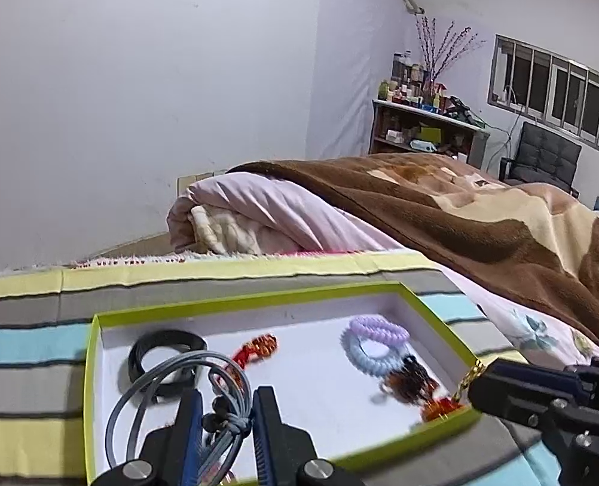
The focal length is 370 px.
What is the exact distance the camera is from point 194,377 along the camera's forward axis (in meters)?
0.223

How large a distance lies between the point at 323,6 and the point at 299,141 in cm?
77.1

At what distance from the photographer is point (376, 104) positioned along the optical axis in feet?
7.610

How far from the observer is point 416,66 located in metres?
2.358

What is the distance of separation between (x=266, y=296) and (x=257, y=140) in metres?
1.452

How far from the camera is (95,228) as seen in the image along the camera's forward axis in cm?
116.2

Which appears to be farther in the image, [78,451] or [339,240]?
[339,240]

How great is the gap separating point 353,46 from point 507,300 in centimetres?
188.8

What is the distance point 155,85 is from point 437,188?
0.975 meters

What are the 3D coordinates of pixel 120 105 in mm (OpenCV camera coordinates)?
(-572, -489, 1080)

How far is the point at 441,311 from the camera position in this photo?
1.214 feet

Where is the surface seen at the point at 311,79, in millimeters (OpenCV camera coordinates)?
(92, -845, 1775)

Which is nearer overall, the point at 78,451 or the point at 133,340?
the point at 78,451

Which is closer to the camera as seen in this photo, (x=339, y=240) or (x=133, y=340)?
(x=133, y=340)

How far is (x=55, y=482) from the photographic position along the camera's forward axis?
0.139 m

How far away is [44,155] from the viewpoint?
36.55 inches

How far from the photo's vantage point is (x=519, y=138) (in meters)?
2.108

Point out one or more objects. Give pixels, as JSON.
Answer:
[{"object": "grey looped cord bracelet", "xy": [165, 388]}]
